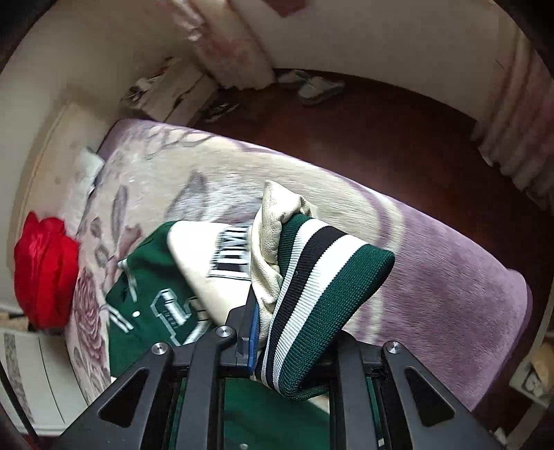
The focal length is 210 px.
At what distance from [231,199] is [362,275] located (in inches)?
13.80

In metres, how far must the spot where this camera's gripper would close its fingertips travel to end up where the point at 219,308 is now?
0.17

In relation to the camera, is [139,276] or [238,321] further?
[139,276]

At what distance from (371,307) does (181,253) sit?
0.970 ft

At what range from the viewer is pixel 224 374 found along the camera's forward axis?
6.4cm

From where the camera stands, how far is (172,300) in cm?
36.7

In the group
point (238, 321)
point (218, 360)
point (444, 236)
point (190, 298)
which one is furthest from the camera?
point (190, 298)

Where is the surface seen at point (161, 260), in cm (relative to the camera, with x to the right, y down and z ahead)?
(-23.5, 5.7, 39.1)

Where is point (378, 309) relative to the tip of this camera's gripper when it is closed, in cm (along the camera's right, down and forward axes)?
(13.5, 6.5, 11.8)

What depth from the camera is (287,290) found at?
0.285 ft

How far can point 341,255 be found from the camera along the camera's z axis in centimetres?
7.6

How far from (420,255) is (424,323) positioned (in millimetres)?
94

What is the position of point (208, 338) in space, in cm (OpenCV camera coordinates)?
(-2.6, 4.1, 7.3)

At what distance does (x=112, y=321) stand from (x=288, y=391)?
0.62 meters

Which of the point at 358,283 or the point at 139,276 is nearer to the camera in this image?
the point at 358,283

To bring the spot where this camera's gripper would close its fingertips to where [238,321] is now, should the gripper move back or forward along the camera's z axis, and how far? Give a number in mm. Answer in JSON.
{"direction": "back", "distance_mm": 42}

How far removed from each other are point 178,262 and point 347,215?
274 millimetres

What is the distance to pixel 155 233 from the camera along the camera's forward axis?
415 mm

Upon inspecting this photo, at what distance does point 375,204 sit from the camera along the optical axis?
11.21 inches

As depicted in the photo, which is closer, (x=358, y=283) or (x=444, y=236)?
(x=358, y=283)

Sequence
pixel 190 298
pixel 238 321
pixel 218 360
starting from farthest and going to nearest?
pixel 190 298 → pixel 238 321 → pixel 218 360

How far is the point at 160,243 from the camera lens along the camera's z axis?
398 mm

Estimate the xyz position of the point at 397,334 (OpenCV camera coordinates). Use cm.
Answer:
(16.0, 13.4, 22.5)

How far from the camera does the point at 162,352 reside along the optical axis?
60 millimetres

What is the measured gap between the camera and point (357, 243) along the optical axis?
0.08 m

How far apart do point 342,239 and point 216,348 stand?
0.06 metres

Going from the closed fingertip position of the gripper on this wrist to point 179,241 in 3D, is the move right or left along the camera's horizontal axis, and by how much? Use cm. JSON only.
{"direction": "left", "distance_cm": 16.4}
